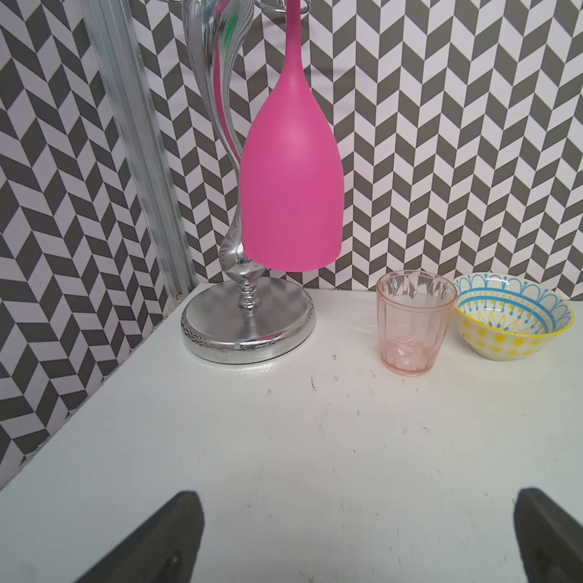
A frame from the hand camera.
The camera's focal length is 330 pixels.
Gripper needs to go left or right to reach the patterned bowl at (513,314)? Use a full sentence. Compared with the jaws, the patterned bowl at (513,314) is off to the right.
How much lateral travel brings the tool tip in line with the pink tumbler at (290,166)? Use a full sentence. Centering the tool tip on the pink tumbler at (290,166) calls for a sideways translation of 28 mm to the left.
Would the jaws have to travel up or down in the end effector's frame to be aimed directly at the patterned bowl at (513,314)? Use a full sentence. For pointing at the patterned bowl at (513,314), the required vertical shift in the gripper's own frame is down.
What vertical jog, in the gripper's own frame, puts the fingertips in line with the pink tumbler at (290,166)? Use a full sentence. In the wrist view, the vertical jog that puts the tool tip in line with the pink tumbler at (290,166) is 66 mm up.
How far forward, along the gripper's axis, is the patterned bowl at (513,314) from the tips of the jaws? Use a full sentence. Depth-wise, along the approach, the patterned bowl at (513,314) lies in front of the fingers by 285 mm.
